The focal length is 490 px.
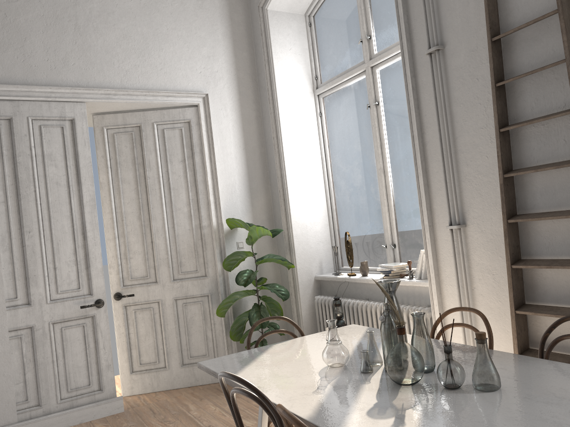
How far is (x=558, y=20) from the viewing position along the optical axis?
254 cm

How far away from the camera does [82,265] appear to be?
14.4ft

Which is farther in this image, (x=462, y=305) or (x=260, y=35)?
(x=260, y=35)

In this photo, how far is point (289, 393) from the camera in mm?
2073

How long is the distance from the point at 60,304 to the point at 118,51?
238cm

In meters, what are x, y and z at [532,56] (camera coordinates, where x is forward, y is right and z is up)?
(2.67, 1.34, 0.87)

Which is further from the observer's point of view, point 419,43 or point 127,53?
point 127,53

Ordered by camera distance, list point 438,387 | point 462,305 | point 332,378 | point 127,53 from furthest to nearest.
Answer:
point 127,53
point 462,305
point 332,378
point 438,387

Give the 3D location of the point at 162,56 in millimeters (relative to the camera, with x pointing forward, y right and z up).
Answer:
(4867, -1210, 1592)

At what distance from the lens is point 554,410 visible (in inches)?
63.5

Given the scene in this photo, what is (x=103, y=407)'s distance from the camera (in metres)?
4.33

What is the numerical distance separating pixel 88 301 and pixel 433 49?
11.4ft

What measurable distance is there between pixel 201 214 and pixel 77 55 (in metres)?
1.85

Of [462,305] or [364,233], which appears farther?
[364,233]

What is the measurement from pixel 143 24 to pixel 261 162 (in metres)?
1.78

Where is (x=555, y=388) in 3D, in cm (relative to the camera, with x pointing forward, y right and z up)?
(180, 99, -62)

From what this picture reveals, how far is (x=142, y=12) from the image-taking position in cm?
480

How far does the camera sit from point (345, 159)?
4.99 metres

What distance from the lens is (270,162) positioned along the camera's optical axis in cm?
529

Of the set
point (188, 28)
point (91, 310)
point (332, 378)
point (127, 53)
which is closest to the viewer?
point (332, 378)

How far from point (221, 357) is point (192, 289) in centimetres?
223

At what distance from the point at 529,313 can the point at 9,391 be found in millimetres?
3918

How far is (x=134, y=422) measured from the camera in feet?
13.5
